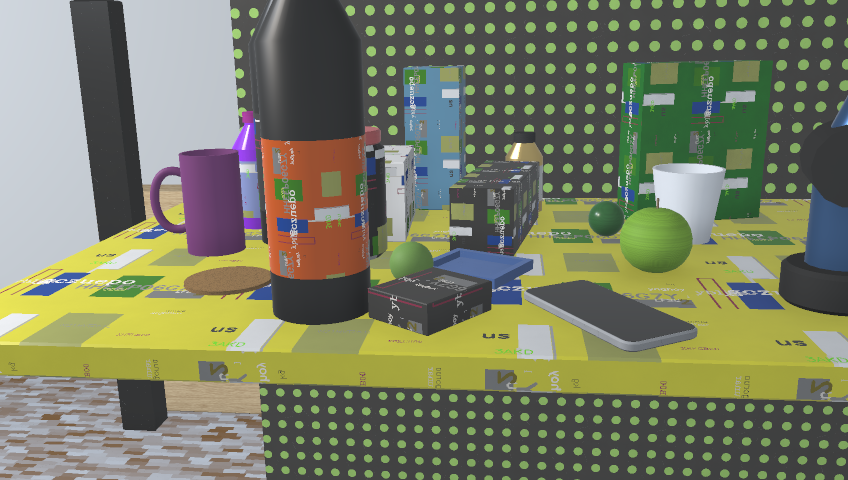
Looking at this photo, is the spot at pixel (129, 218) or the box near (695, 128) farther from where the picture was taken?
spot at pixel (129, 218)

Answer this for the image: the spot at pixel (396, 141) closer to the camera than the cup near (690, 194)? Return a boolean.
False

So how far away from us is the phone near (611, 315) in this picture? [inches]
25

